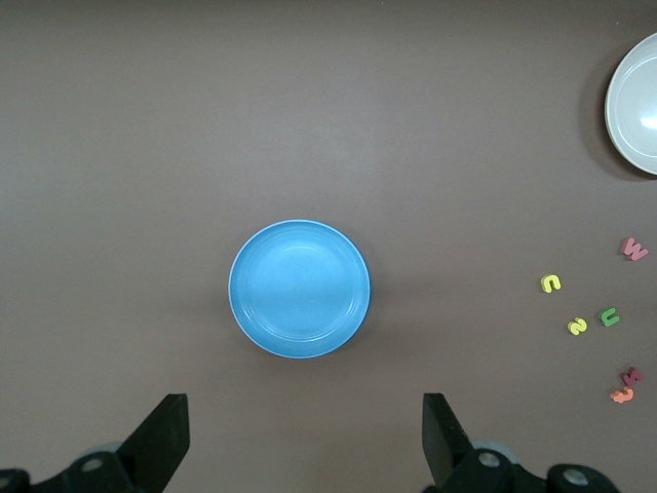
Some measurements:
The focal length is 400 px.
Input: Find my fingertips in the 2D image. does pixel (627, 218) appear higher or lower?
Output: higher
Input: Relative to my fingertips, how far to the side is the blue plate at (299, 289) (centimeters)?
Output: left: 3.7 centimeters
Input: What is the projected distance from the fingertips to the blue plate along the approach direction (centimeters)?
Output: roughly 41.2 centimeters
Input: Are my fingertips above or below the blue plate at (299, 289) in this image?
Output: below
